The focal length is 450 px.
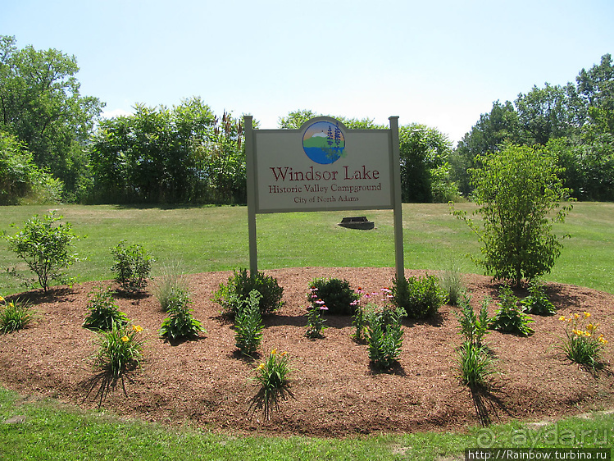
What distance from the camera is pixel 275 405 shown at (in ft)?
12.6

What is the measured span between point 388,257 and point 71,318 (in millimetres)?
7954

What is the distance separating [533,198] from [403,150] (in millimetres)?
20827

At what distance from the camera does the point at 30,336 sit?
16.9ft

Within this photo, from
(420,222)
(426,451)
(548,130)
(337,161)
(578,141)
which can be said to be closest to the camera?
(426,451)

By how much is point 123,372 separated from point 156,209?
1713 cm

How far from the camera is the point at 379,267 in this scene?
9.86 meters

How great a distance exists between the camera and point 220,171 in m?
24.0

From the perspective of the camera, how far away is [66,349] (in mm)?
4816

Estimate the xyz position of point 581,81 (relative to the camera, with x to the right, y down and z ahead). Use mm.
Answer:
(40887, -22152, 66938)

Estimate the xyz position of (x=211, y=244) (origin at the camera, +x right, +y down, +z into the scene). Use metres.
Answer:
(-2.81, 0.42, 13.28)

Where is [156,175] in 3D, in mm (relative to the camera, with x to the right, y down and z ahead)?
(-7565, -2749, 22672)

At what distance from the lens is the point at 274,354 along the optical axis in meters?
4.23

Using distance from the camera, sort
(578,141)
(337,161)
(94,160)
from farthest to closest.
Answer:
(578,141) > (94,160) > (337,161)

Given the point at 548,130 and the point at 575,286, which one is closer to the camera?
the point at 575,286

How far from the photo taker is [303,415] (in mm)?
3729

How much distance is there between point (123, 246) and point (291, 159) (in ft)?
10.8

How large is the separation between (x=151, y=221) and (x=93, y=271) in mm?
7670

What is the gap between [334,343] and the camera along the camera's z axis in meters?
5.20

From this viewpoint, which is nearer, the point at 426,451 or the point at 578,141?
the point at 426,451

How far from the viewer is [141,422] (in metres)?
3.70

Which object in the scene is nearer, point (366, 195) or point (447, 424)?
point (447, 424)

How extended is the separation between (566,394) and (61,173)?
4859 cm
